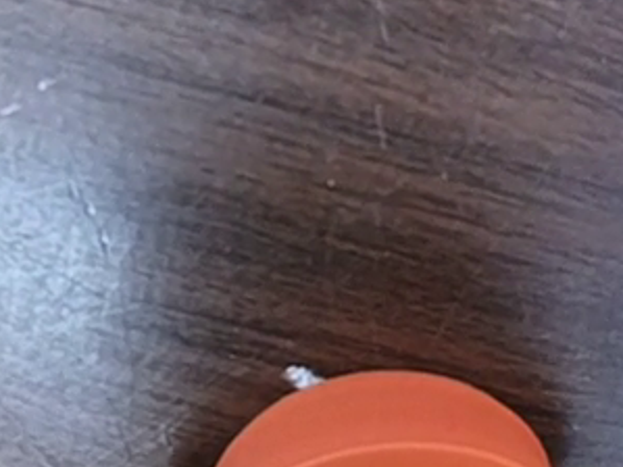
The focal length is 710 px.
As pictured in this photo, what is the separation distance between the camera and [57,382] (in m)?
0.096

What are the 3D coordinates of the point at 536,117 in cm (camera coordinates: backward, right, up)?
(-8.3, 2.8, 1.4)

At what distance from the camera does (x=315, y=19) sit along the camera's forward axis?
80mm

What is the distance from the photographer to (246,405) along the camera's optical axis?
9.7 centimetres

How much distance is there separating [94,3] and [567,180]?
0.063 metres

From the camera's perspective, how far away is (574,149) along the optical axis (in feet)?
0.278

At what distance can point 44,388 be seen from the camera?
0.096m

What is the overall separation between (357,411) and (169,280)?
29mm

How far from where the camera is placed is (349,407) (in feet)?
0.289

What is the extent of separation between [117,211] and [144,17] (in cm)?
2.4

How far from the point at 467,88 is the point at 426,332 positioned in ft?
0.107

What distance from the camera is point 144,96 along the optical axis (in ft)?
0.271

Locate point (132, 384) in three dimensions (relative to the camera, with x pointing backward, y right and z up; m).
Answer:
(-0.096, -0.025, -0.021)

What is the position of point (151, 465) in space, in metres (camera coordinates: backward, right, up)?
(-0.101, -0.024, -0.035)

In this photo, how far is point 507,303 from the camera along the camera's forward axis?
0.092m

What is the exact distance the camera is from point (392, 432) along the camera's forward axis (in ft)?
0.270

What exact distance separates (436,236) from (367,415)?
0.079 feet
